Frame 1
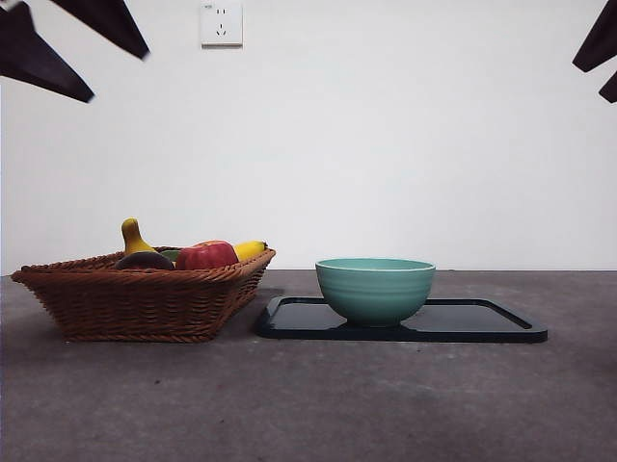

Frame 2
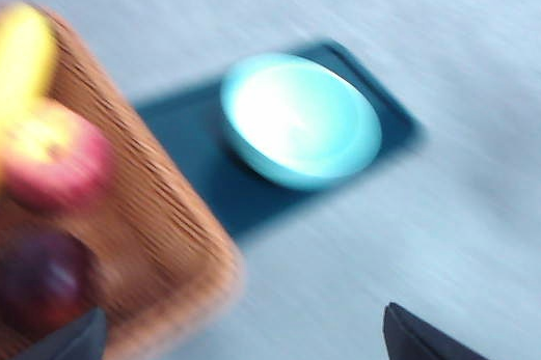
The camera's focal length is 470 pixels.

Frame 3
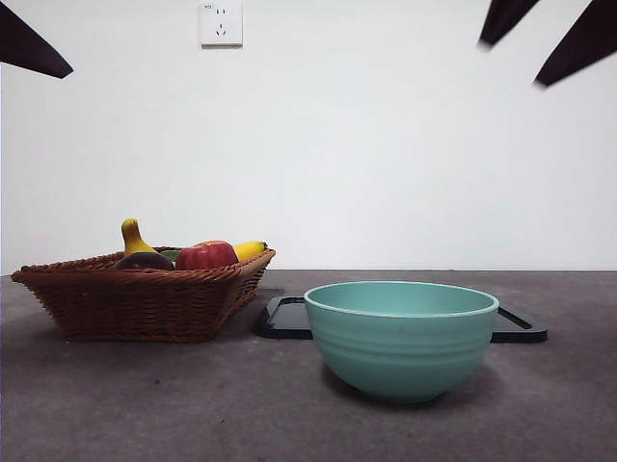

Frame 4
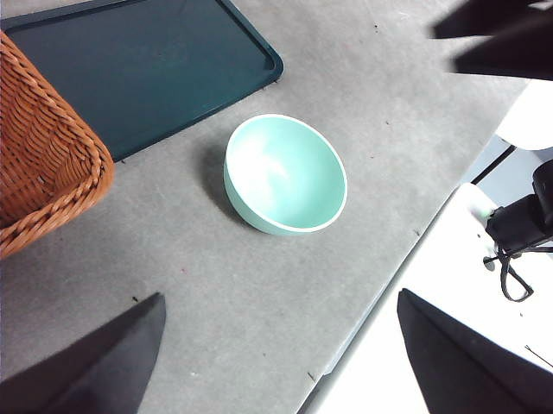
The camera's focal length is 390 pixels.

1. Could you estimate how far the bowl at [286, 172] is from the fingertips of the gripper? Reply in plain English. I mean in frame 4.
Approximately 30.7 centimeters.
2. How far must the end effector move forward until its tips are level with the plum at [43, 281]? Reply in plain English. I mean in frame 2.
12.4 centimeters forward.
